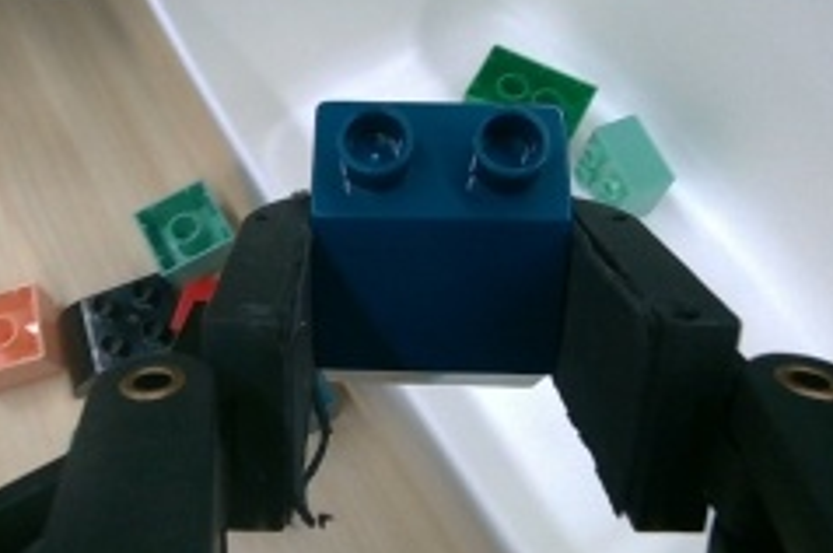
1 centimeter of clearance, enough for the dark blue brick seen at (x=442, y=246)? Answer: no
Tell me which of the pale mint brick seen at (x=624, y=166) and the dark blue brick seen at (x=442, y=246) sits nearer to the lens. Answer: the dark blue brick
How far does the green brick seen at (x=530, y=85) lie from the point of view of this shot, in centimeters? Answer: approx. 32.5 centimeters
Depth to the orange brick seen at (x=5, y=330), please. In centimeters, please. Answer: approx. 29.3 centimeters
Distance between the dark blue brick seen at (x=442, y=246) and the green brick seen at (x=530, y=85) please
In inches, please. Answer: approx. 9.6 inches
